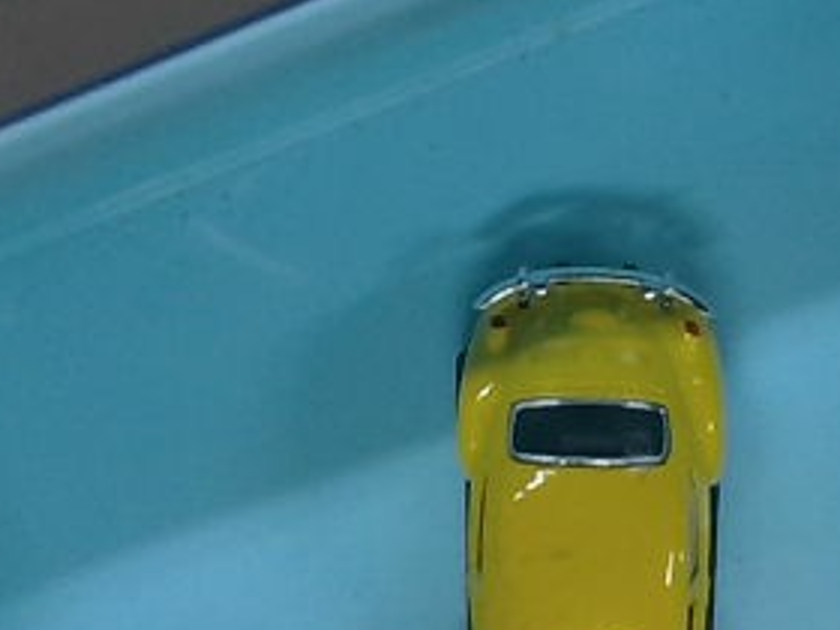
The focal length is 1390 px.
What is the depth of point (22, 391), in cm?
25.3
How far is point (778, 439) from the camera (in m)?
0.25
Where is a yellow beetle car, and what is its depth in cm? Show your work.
Location: (586, 367)
Endpoints: (466, 556), (715, 556)
Apparent span = 715 - 466 = 249 px
Real span: about 4.1 cm
Distance from the camera = focal length * real span / apparent span = 1390 * 4.1 / 249 = 22.9 cm
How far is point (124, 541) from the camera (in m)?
0.26
